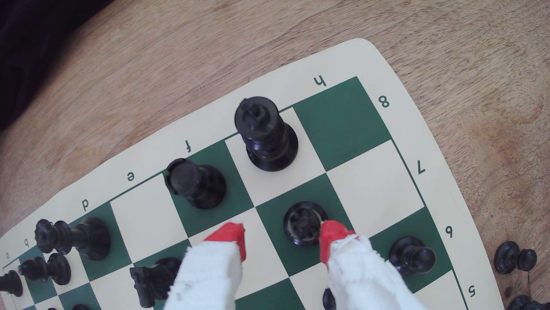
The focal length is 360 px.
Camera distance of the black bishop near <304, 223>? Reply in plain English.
Looking through the camera, the black bishop near <304, 223> is about 14.7cm away.
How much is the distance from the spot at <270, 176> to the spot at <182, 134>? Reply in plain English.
From the spot at <270, 176> to the spot at <182, 134> it is 5.2cm.
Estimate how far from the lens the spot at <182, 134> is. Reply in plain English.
The camera is separated from the spot at <182, 134> by 17.6cm.
